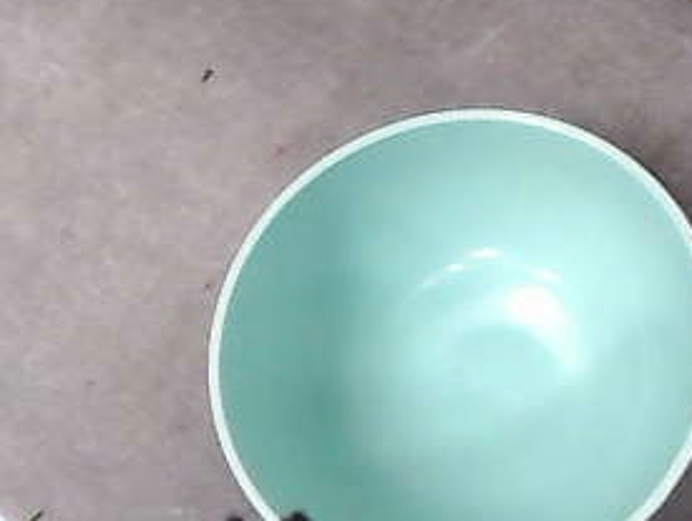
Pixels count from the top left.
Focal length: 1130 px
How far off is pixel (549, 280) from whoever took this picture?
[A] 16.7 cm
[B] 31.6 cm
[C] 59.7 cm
[B] 31.6 cm
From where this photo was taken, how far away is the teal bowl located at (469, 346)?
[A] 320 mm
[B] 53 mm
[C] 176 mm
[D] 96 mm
[A] 320 mm
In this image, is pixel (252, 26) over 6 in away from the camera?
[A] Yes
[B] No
[A] Yes
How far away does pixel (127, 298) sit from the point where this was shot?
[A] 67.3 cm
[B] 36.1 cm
[B] 36.1 cm
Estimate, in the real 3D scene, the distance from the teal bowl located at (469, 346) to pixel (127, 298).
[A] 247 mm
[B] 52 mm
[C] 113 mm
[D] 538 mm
[C] 113 mm
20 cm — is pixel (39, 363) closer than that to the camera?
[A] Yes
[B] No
[B] No
